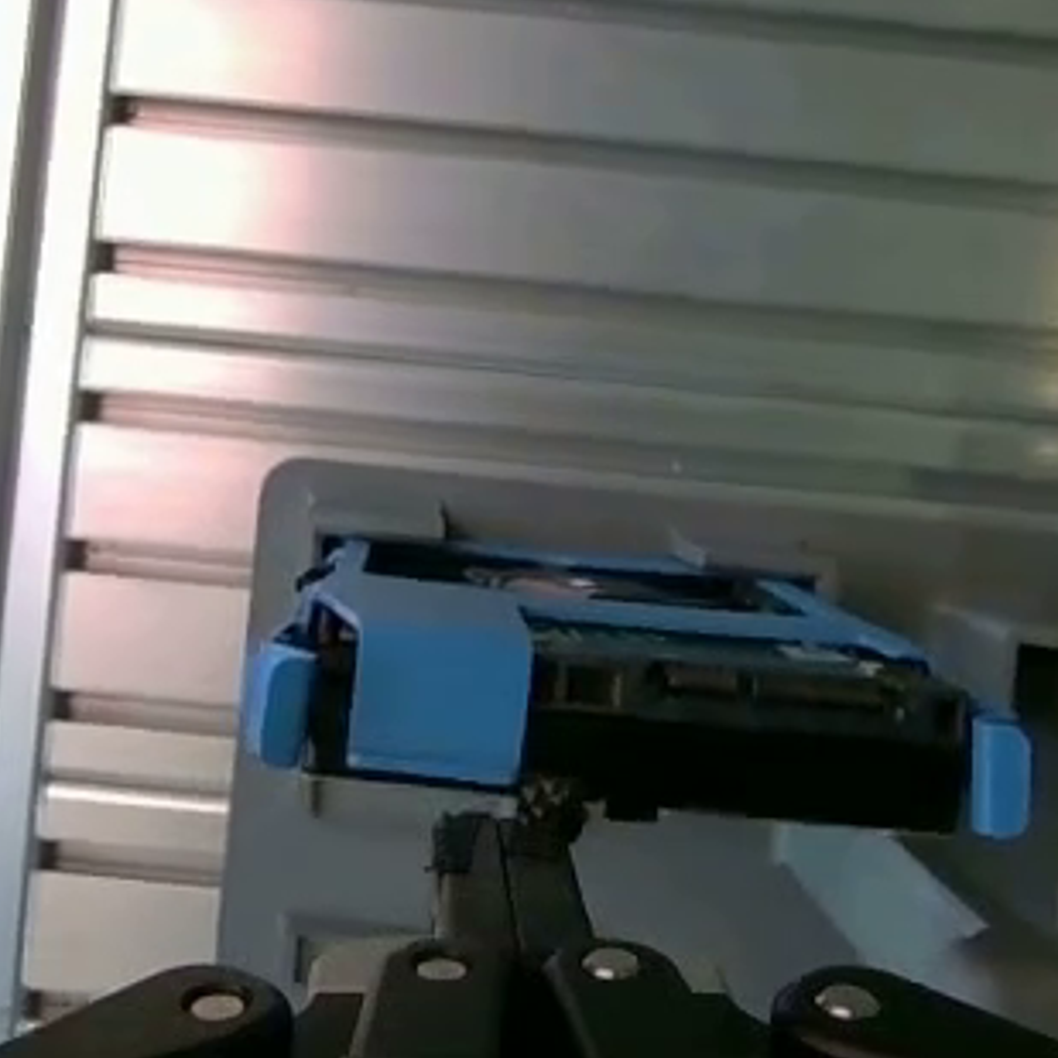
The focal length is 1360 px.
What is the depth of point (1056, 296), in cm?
36.2
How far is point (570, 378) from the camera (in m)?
0.361
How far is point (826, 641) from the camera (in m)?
0.238
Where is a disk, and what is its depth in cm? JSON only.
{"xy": [641, 679], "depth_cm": 20.5}
